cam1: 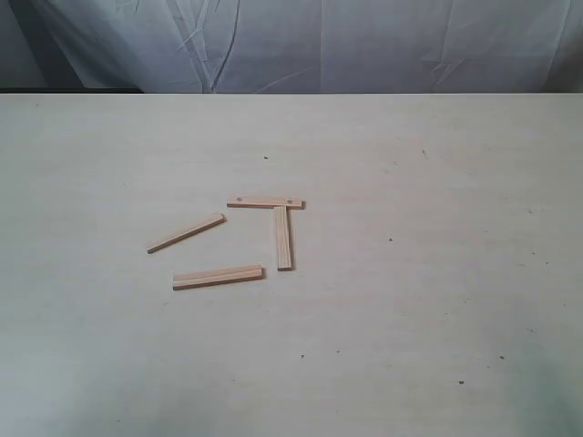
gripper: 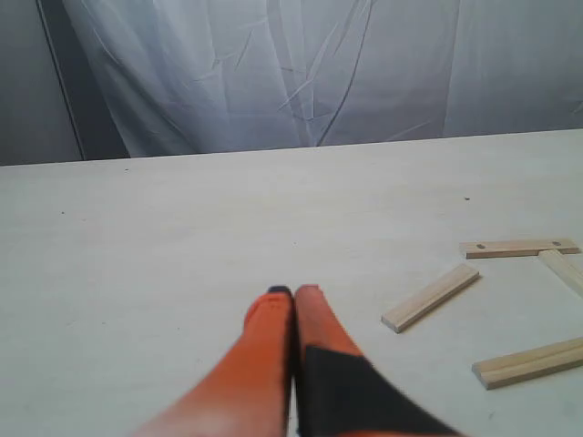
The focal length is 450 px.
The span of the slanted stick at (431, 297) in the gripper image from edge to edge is two centimetres.
